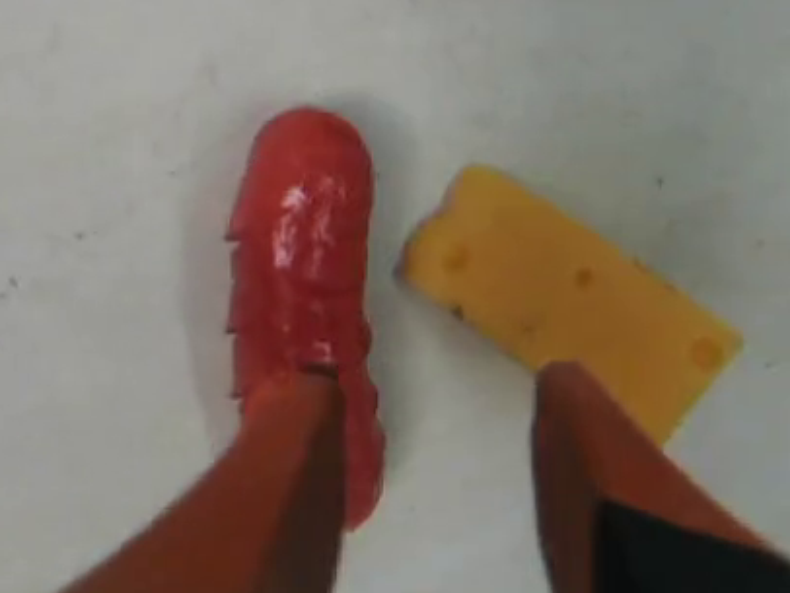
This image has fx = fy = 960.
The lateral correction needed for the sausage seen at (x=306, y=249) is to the left.
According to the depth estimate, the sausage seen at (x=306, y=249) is 18.6 cm from the camera.
